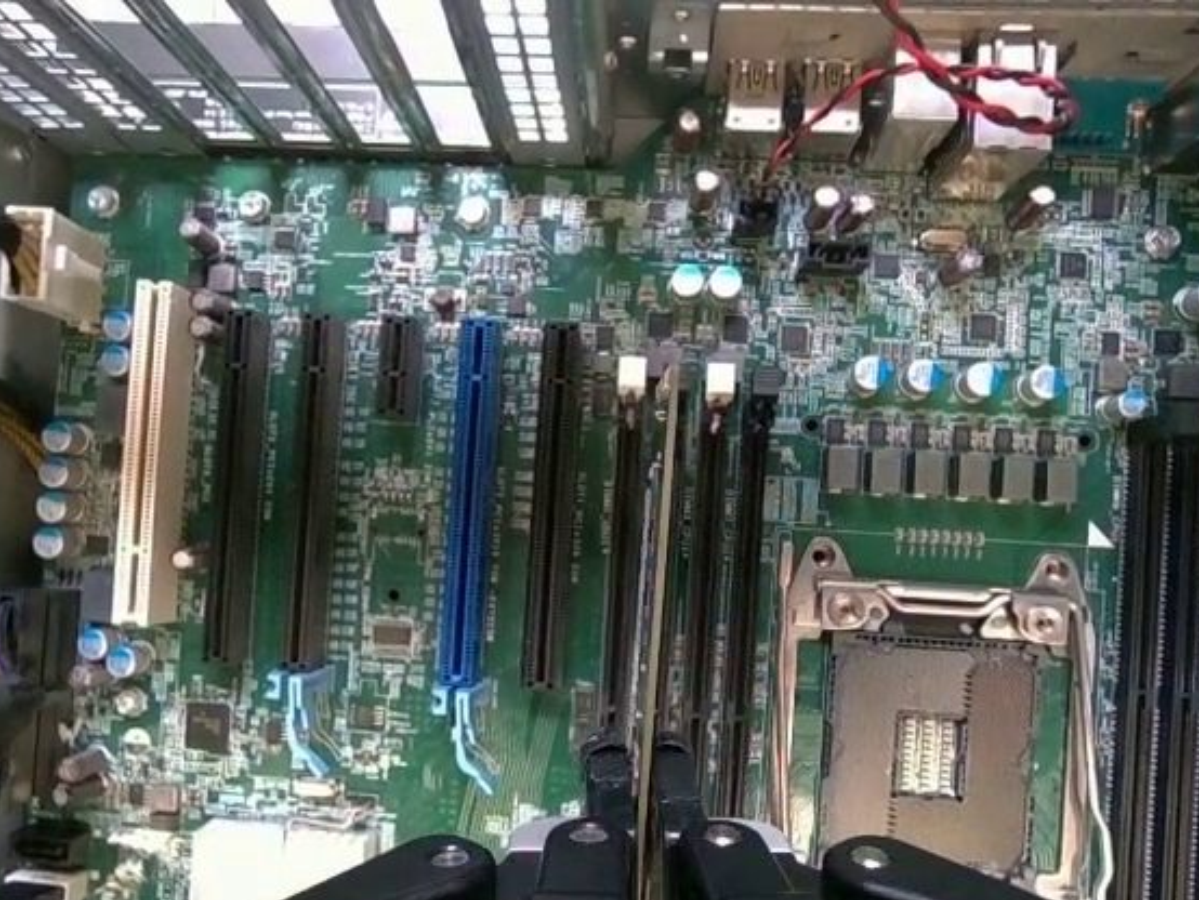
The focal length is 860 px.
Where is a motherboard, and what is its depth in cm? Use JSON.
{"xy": [397, 563], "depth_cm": 21.9}
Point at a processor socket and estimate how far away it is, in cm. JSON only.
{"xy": [938, 736], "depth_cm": 20.6}
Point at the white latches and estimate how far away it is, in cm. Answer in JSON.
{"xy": [630, 373], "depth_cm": 19.7}
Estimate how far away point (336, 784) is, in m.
0.219
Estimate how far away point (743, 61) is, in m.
0.197
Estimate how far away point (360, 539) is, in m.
0.220
